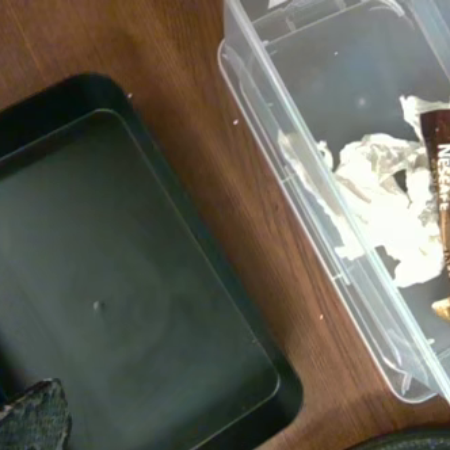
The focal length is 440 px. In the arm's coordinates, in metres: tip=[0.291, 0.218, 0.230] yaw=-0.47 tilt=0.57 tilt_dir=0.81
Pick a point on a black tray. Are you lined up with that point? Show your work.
Black tray: at (35, 255)
Spot straight below the gripper: (226, 317)
Offset right in the picture ≈ -0.134 m
Offset up in the picture ≈ 0.044 m
Picture right, in the arm's axes = (cos(yaw), sin(yaw)) = (cos(-0.47), sin(-0.47)) = (0.892, -0.453)
Picture up, in the arm's axes = (-sin(yaw), cos(yaw)) = (0.453, 0.892)
Move = offset right × picture right + offset up × picture up = -0.134 × (0.892, -0.453) + 0.044 × (0.453, 0.892) = (-0.100, 0.100) m
Goal = tip + move = (0.291, 0.218) + (-0.100, 0.100) = (0.191, 0.318) m
Distance to move = √((-0.100)² + 0.100²) = 0.141 m
Lined up (within 0.02 m)? 0.141 ≥ 0.02, so no
